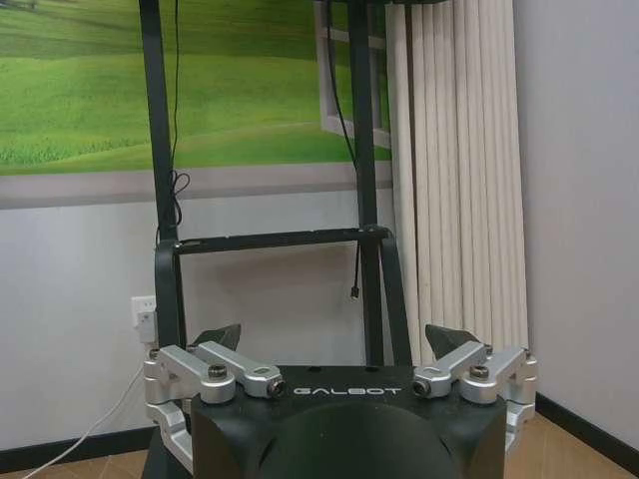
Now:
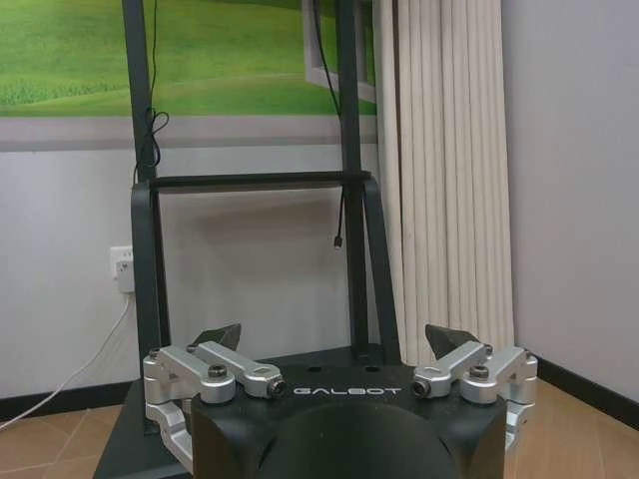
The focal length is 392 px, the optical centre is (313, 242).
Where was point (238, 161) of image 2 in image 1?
[255, 210]
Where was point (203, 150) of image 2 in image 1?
[221, 200]
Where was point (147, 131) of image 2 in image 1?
[169, 192]
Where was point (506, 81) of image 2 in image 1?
[521, 127]
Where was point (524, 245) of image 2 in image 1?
[540, 291]
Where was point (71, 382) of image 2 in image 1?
[96, 429]
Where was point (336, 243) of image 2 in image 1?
[353, 294]
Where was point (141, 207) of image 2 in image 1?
[164, 271]
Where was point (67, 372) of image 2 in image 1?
[90, 419]
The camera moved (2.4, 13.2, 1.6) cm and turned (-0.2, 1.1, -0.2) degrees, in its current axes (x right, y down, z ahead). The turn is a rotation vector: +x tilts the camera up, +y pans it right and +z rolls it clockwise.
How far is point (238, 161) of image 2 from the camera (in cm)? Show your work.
In image 1: (255, 210)
Lens distortion: small
Corrected for the turn = (255, 210) rotated by (0.2, -1.1, 0.2) degrees = (247, 208)
Parallax in y = 208 − 161 = 47 px
Pixels from centre = 208 − 242 = -34 px
Depth = (focal length × move down − pixels from centre × move ahead) / parallax = (392 × 13.2 − (-34) × 1.6) / 47 = (5174.4 − (-54.4)) / 47 = 5228.8 / 47 = 111.3 cm
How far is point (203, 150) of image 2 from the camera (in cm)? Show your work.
In image 1: (221, 200)
Lens distortion: small
Corrected for the turn = (221, 200) rotated by (0.2, -1.1, 0.2) degrees = (213, 198)
Parallax in y = 198 − 150 = 48 px
Pixels from centre = 198 − 242 = -44 px
Depth = (focal length × move down − pixels from centre × move ahead) / parallax = (392 × 13.2 − (-44) × 1.6) / 48 = (5174.4 − (-70.4)) / 48 = 5244.8 / 48 = 109.3 cm
